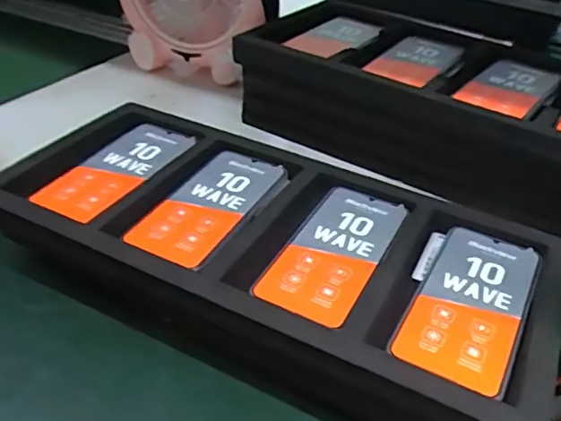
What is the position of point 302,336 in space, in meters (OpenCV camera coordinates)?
(0.015, 0.087, 0.391)

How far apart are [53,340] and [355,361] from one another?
0.260m

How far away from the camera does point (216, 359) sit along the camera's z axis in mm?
466

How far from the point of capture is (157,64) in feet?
2.861

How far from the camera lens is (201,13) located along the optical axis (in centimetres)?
84.2

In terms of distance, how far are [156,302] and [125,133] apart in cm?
22.7

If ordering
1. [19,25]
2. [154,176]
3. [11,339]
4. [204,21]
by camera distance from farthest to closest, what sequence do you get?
[19,25] → [204,21] → [154,176] → [11,339]

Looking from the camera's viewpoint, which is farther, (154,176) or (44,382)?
(154,176)

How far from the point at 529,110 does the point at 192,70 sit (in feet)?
1.654

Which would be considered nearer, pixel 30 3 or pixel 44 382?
pixel 44 382

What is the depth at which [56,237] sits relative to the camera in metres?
0.459

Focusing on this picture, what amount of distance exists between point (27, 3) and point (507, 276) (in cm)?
103.3

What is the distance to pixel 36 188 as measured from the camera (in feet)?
1.685

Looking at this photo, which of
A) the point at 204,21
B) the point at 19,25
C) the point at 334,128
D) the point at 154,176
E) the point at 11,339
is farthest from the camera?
the point at 19,25

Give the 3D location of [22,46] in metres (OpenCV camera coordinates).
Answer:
(-0.504, -0.322, 1.103)

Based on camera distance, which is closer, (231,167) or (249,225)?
(249,225)

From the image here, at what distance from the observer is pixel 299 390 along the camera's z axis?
43.3cm

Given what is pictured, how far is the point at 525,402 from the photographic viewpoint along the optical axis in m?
0.351

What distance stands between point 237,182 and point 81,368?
8.51 inches

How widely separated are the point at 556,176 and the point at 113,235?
1.417ft

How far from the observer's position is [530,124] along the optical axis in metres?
0.544

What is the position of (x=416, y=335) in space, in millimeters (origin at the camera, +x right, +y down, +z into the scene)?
(97, 89, 403)

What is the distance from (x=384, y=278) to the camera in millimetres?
441
